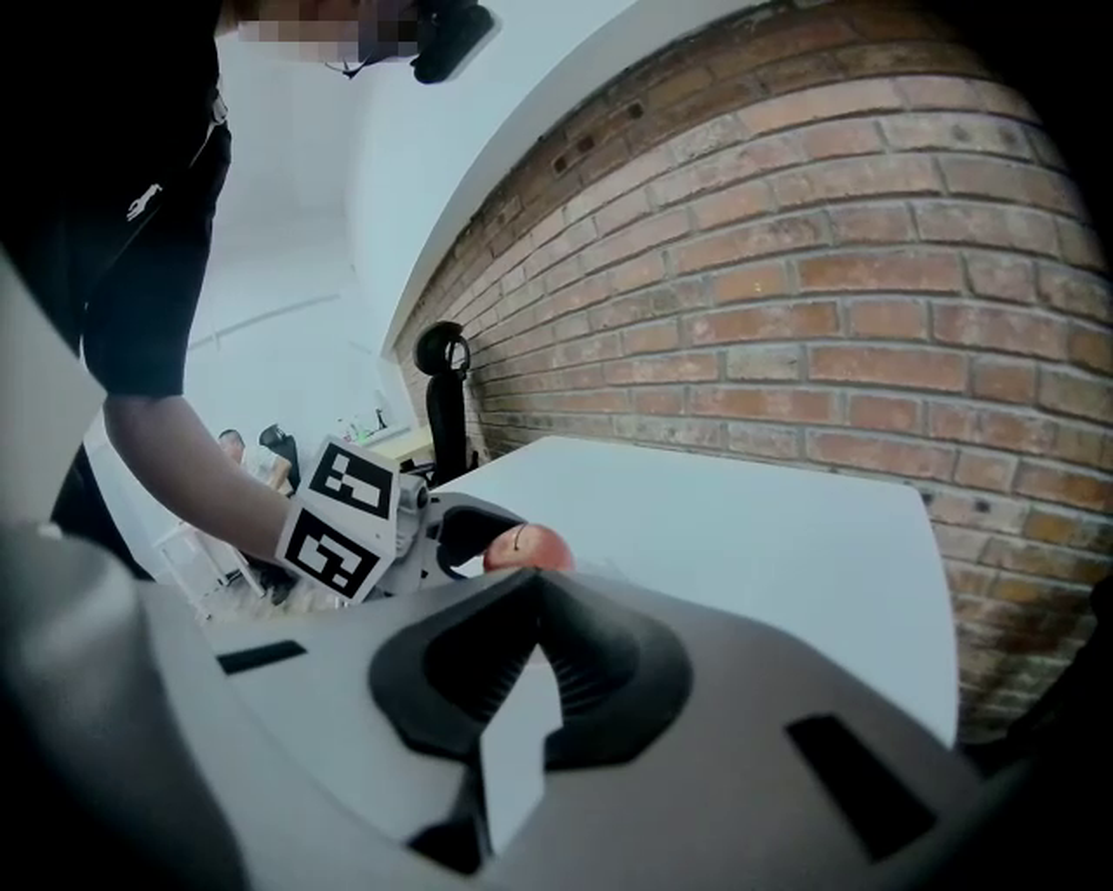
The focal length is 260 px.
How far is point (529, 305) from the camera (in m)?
0.613
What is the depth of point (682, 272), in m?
0.335
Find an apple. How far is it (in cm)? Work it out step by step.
Location: (534, 545)
Endpoints: (487, 548), (567, 546)
Size in pixels = √((567 − 487)² + (548 − 546)²) = 80 px
Actual size ≈ 6.7 cm
Depth = focal length × actual size ÷ size in pixels = 260 × 6.7 ÷ 80 = 21.8 cm
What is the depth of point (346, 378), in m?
1.867
